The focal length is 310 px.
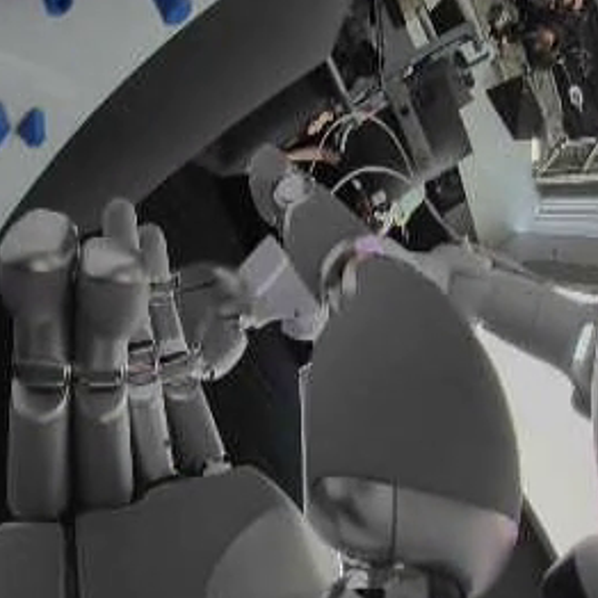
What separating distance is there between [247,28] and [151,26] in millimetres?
140

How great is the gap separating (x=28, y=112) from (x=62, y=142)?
0.084 meters

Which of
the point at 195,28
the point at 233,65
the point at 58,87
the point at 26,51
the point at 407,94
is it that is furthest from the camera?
the point at 407,94

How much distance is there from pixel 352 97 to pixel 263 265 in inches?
44.44

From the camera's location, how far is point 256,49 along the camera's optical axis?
0.341m

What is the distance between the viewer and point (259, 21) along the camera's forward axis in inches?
10.94

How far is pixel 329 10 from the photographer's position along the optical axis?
35.1 centimetres

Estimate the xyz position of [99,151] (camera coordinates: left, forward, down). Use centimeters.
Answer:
(23.4, 29.6, -14.5)

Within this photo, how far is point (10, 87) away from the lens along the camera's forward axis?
107 mm

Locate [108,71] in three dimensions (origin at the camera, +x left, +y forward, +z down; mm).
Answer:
(141, 179, -144)

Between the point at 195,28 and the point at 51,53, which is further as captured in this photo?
the point at 195,28

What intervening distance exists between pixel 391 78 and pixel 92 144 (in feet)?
3.870

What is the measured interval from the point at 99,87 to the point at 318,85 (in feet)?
4.266

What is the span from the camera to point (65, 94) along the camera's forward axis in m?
0.159

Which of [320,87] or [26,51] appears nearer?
[26,51]

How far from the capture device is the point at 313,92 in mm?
1301

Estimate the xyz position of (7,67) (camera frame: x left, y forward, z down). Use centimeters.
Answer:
(15.1, 9.5, -10.4)

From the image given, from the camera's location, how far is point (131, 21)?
0.148m

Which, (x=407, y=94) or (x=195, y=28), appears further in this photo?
(x=407, y=94)

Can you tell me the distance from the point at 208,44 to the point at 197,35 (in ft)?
0.101

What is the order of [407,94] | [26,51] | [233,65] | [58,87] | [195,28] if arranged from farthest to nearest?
[407,94] → [233,65] → [195,28] → [58,87] → [26,51]

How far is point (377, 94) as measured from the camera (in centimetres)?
118.7

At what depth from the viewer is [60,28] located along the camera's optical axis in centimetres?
10.6
